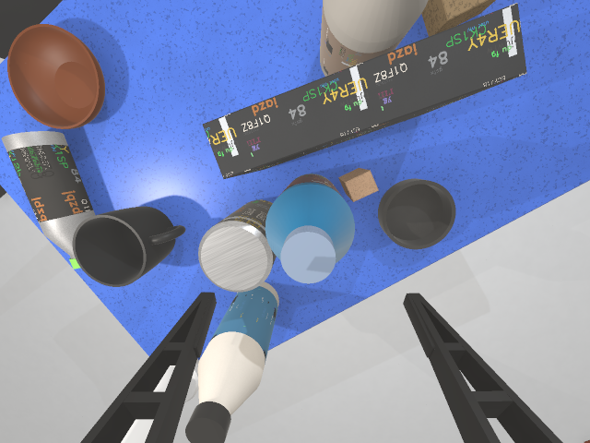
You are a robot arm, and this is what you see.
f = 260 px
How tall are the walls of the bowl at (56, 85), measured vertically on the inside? 3cm
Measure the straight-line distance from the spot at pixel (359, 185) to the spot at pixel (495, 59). 13cm
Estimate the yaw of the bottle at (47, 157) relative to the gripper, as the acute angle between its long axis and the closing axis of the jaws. 77°
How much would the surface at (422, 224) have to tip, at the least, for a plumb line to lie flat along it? 90°
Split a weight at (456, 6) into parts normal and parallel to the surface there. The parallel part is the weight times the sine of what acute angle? 0°
